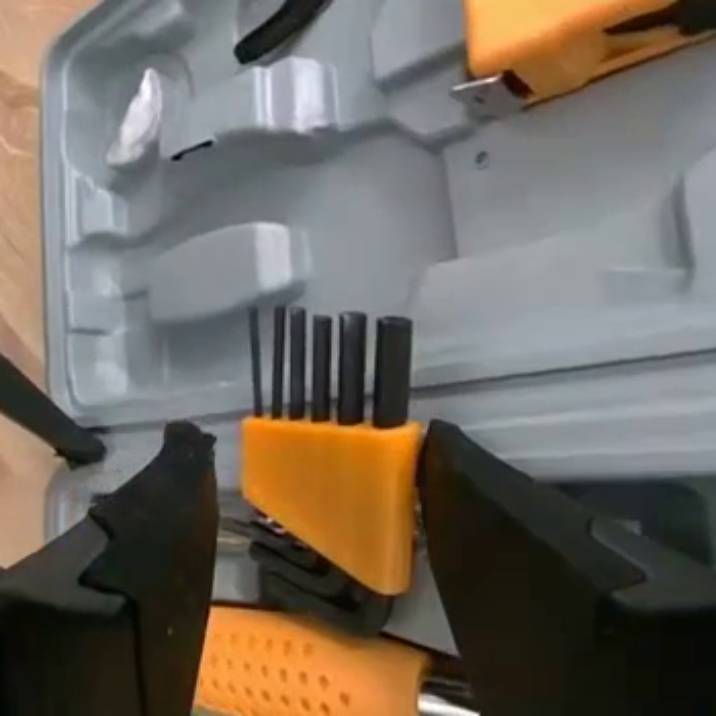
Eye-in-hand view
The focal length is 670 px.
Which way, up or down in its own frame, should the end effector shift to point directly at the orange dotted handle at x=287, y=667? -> down
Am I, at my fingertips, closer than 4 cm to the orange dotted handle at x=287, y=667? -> no
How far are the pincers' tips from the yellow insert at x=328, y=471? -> ~9 mm
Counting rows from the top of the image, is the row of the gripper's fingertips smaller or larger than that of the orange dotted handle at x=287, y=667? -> smaller
